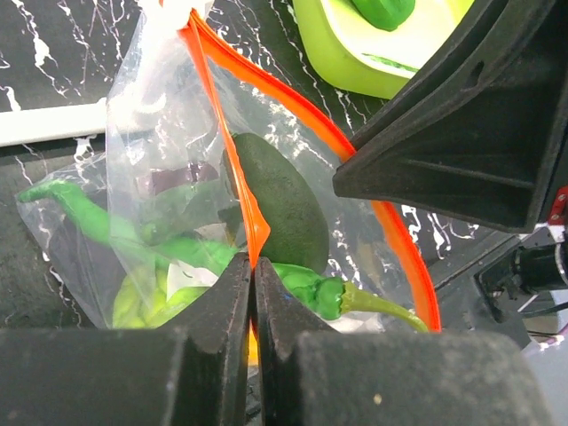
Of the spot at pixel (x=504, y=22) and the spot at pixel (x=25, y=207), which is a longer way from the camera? The spot at pixel (x=25, y=207) lies farther out.
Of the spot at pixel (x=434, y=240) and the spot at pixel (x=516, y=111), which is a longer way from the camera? The spot at pixel (x=434, y=240) lies farther out.
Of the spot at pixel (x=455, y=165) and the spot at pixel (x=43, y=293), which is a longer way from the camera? The spot at pixel (x=43, y=293) lies farther out.
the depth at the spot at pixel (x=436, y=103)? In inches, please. About 5.4 inches.
